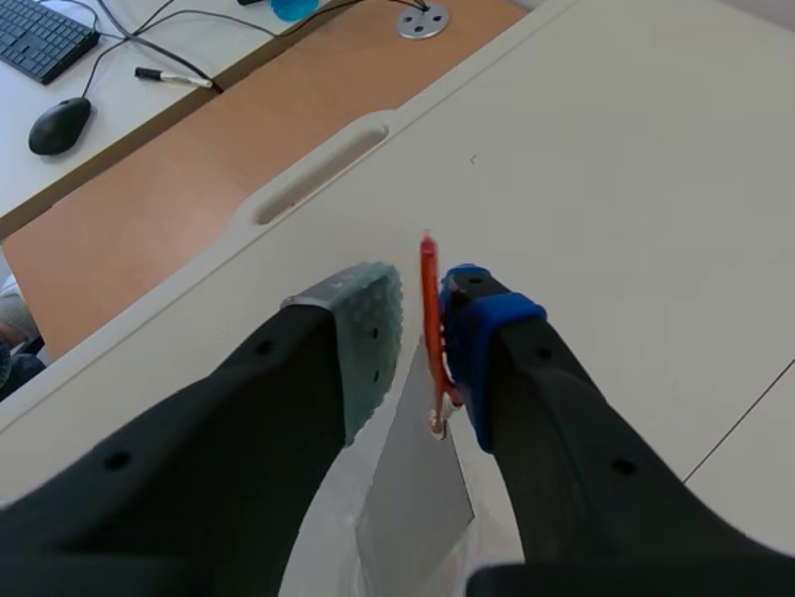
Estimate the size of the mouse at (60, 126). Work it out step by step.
Actual size ≈ 9.6 cm
Endpoints: (34, 152), (86, 101)
Size in pixels = sqrt((86 - 34)^2 + (152 - 101)^2) = 73 px
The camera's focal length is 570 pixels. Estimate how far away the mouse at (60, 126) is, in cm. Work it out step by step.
Depth = focal length * actual size / size in pixels = 570 * 9.6 / 73 = 75.0 cm
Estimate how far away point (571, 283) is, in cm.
29.5
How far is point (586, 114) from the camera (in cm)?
35.0
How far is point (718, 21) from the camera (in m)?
0.370
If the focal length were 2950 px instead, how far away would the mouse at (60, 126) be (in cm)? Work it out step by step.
Depth = focal length * actual size / size in pixels = 2950 * 9.6 / 73 = 387.9 cm
